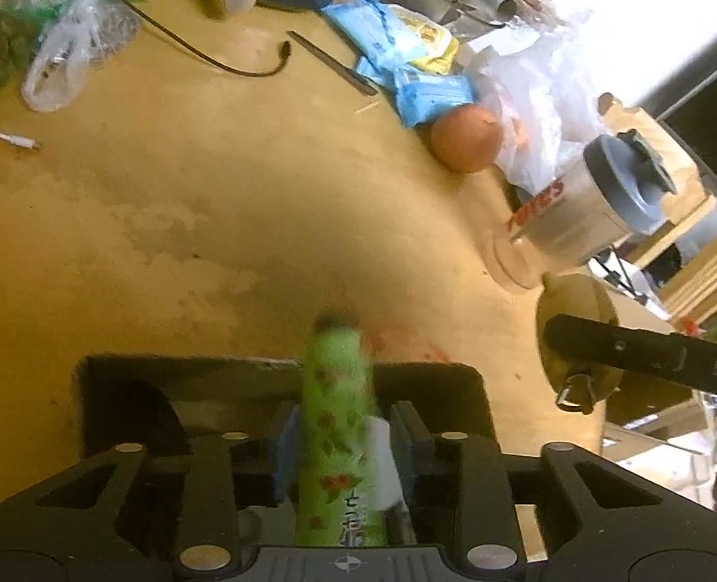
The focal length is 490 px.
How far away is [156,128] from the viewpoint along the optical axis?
32.5 cm

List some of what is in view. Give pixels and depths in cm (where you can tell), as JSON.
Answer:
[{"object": "green patterned tube", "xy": [335, 436], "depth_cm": 12.8}, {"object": "black tray", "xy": [117, 390]}, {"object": "wooden table", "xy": [91, 234], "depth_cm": 26.4}]

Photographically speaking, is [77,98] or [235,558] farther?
[77,98]

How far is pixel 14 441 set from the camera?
7.55 inches

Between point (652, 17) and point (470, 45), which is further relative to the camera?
point (652, 17)

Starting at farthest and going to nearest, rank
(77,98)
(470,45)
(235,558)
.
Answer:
(470,45) > (77,98) > (235,558)

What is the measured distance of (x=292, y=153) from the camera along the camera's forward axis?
15.16 inches

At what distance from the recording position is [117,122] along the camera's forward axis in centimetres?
31.0

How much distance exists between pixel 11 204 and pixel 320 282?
216 millimetres

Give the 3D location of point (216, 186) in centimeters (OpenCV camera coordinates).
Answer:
(-10.1, -7.5, 33.1)

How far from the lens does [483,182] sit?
1.683 feet

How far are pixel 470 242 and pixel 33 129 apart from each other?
1.251 feet

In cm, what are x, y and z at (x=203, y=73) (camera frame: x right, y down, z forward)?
(-13.2, -19.0, 37.8)

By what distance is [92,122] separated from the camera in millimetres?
298

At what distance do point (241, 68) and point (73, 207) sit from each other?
0.218 m

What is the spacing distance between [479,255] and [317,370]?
1.113 ft

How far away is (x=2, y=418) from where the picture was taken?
193 millimetres

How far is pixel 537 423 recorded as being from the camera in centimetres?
38.8
